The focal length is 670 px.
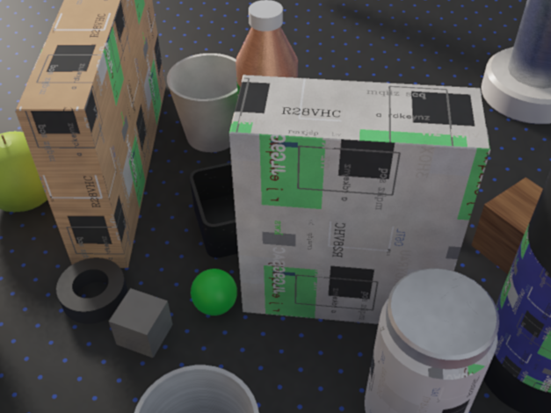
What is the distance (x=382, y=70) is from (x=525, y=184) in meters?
0.279

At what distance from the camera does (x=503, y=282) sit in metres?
0.609

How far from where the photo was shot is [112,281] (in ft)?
1.931

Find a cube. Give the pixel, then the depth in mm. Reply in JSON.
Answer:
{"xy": [141, 322], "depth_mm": 540}

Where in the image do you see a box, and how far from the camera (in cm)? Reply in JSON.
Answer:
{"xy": [96, 120], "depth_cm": 51.6}

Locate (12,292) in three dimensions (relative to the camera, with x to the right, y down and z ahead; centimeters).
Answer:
(-23.9, 7.8, 60.5)

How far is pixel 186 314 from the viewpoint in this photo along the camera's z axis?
587 mm

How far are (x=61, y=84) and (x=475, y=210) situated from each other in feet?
1.338

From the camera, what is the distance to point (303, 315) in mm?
581

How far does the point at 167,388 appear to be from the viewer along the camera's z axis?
462mm

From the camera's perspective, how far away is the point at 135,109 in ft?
2.138

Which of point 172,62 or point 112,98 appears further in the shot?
point 172,62

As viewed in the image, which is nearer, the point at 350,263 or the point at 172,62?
the point at 350,263

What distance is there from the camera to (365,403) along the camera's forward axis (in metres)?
0.519

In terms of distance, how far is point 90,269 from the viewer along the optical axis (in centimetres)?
59.8

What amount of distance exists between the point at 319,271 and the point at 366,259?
4.0cm

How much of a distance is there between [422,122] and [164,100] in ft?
1.397

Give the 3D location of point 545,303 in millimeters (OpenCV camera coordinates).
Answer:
(175, 63, 436)

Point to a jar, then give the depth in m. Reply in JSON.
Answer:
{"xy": [431, 347], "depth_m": 0.406}
